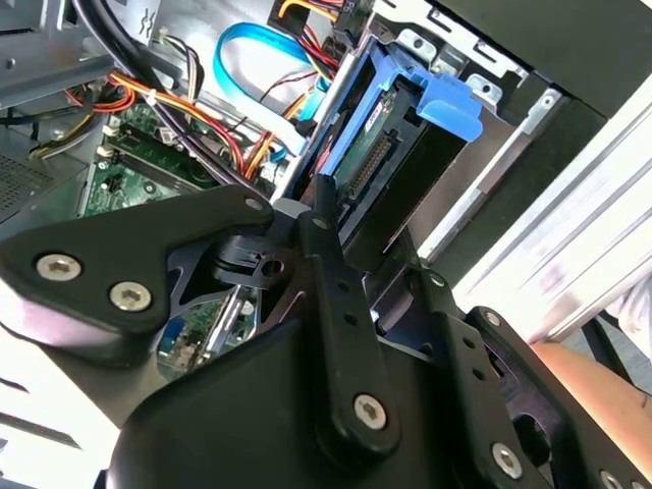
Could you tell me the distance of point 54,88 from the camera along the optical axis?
23.9 cm

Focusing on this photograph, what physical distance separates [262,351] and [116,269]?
0.030 meters

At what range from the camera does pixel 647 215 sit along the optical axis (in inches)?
14.54

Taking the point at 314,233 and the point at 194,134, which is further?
the point at 194,134

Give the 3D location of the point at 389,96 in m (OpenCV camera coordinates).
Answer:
(0.022, -0.049, 0.134)

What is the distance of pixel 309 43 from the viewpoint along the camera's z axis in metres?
0.206

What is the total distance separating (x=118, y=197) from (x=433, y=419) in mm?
376

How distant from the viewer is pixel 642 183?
355 millimetres

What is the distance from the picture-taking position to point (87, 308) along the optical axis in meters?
0.062

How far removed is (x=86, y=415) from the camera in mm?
61

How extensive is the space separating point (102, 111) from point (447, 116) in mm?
281

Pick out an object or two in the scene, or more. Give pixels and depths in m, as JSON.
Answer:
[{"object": "disk", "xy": [368, 153], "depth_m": 0.136}]

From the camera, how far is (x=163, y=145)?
33.8 centimetres

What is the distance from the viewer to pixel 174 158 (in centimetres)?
33.5

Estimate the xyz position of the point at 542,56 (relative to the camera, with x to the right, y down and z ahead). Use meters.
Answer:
(0.083, -0.071, 0.152)

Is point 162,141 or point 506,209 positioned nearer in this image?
point 506,209

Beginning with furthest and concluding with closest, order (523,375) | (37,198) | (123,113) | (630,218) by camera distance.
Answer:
(630,218) → (123,113) → (37,198) → (523,375)
